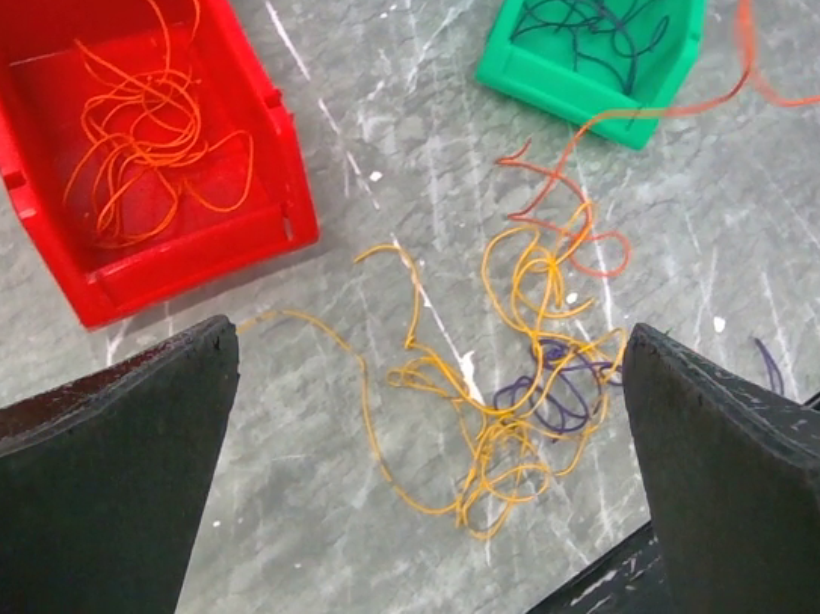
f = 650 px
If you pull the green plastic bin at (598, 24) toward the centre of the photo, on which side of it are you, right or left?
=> Left.
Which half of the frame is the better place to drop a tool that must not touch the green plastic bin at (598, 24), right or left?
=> Left.
